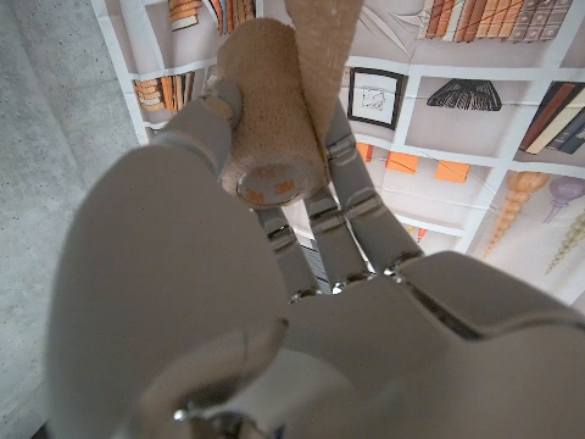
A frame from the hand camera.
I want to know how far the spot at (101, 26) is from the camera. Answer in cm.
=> 78.8
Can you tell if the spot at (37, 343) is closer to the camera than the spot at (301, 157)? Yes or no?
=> No
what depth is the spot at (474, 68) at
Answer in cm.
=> 50.2
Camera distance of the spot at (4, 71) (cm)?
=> 63.1
